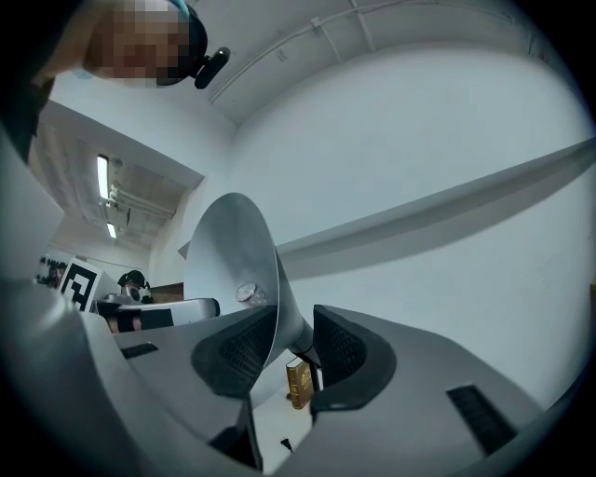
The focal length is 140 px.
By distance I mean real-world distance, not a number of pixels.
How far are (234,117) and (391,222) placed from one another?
76.26 inches

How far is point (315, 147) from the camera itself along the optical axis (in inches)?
25.63

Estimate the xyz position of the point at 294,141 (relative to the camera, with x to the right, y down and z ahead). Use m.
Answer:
(-0.016, -0.570, 0.750)

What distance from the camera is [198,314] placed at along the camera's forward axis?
0.355 ft

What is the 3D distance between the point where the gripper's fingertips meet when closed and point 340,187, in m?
0.515

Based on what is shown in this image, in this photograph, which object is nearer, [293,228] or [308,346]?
[308,346]

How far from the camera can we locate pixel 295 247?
0.688 m

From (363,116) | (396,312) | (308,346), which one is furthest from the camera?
(363,116)

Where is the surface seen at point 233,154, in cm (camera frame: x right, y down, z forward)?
(-62.0, -79.5, 118.3)

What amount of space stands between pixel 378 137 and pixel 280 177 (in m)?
0.509

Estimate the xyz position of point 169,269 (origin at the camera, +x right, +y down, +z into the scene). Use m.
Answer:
(-2.011, 0.522, 1.729)

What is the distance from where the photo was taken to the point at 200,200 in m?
0.827

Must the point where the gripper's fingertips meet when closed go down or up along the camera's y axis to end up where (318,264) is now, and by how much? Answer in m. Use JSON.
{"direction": "down", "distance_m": 0.079}

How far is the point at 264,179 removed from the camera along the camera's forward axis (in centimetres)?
79.3

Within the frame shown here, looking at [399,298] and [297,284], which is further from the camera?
[297,284]

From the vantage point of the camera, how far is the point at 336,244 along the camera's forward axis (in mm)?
642

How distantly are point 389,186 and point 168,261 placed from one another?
9.586ft

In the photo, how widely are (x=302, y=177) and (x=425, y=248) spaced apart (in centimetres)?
61.2

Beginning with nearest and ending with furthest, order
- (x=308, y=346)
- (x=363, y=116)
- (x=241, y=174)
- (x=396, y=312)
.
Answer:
(x=308, y=346) < (x=396, y=312) < (x=363, y=116) < (x=241, y=174)

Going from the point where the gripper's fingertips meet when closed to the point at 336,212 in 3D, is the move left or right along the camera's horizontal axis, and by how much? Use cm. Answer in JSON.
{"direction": "right", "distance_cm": 15.2}

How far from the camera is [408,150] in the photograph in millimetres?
407

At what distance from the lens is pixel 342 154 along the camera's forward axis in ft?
1.829

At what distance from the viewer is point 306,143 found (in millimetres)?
692

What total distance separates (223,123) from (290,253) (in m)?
1.665

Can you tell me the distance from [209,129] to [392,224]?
67.25 inches

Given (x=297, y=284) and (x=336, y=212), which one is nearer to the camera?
(x=336, y=212)

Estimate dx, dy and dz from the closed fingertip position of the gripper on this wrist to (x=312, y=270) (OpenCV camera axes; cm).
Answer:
(8.0, 11.3, 56.4)
